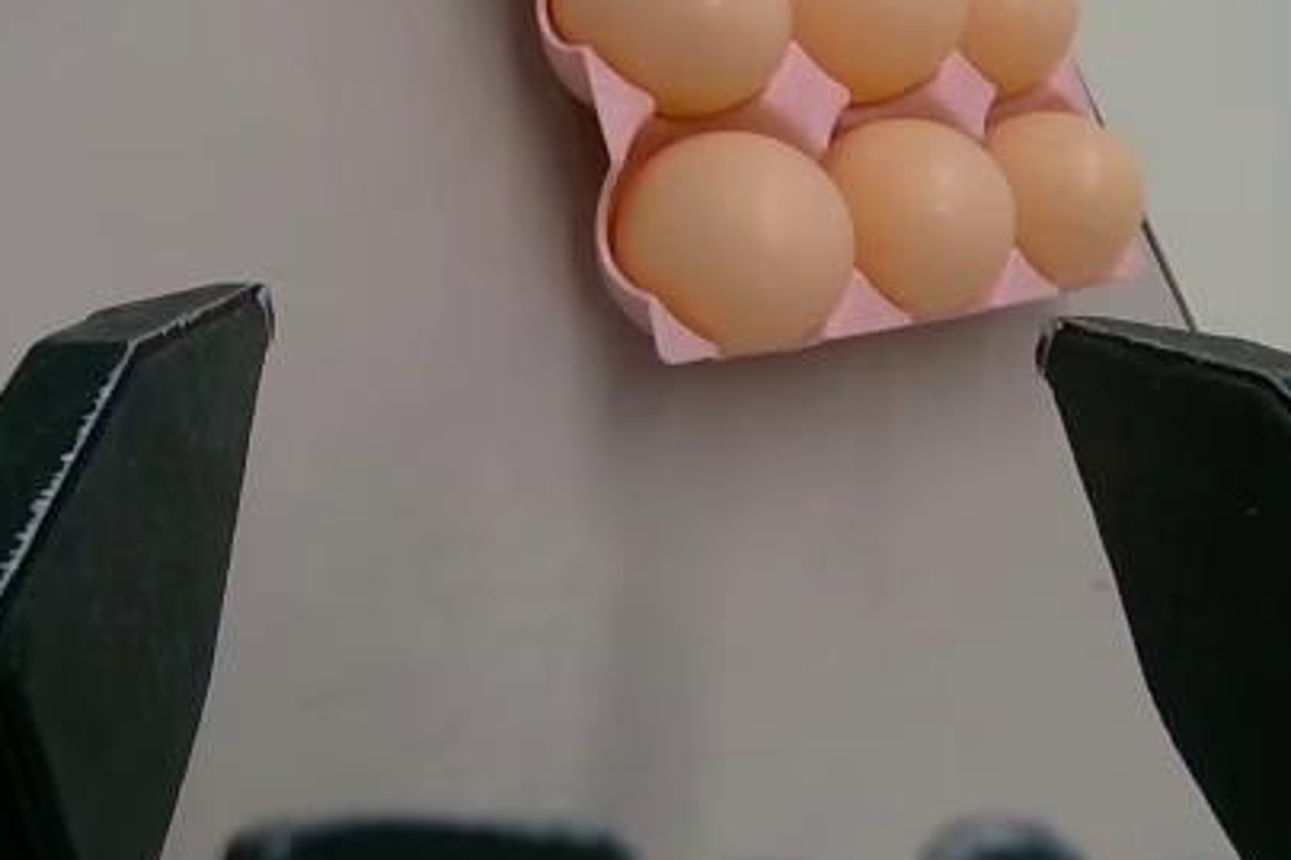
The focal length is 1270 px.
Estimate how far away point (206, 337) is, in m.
0.088
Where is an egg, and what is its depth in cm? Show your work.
Pixel: (730, 228)
Endpoints: (641, 170), (837, 302)
Size in pixels = √((837 - 641)² + (302 - 170)²) = 236 px
True size ≈ 4.1 cm
Distance from the camera = focal length × true size / size in pixels = 1270 × 4.1 / 236 = 22.1 cm
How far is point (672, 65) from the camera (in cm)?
22.0
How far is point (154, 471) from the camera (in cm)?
7.6
